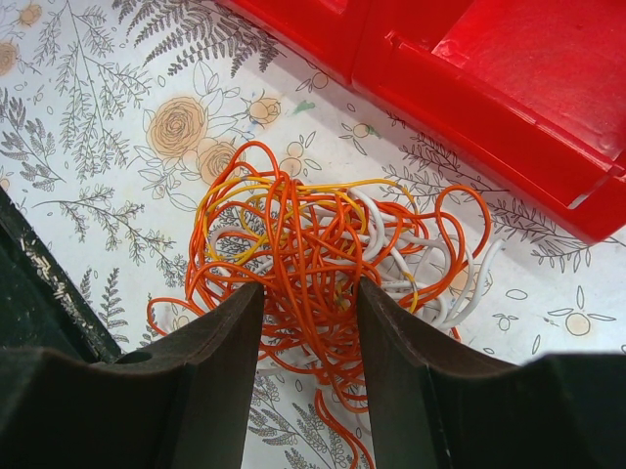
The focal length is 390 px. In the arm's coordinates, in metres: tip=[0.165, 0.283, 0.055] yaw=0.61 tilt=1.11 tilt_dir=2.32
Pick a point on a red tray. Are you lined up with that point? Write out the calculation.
Red tray: pixel (515, 82)
Going straight down, the gripper lands at: (309, 288)
Offset right in the picture ≈ 0.091 m
Offset up in the picture ≈ 0.099 m
Picture right, in the arm's axes = (cos(yaw), sin(yaw)) = (cos(0.61), sin(0.61)) = (0.820, 0.573)
Picture up, in the arm's axes = (-sin(yaw), cos(yaw)) = (-0.573, 0.820)
Move = offset right * picture right + offset up * picture up = 0.091 * (0.820, 0.573) + 0.099 * (-0.573, 0.820) = (0.018, 0.133) m
Target = tip + move = (0.165, 0.283) + (0.018, 0.133) = (0.183, 0.416) m
Length of the move = sqrt(0.018^2 + 0.133^2) = 0.134 m
Lined up (within 0.02 m)? 0.134 >= 0.02, so no
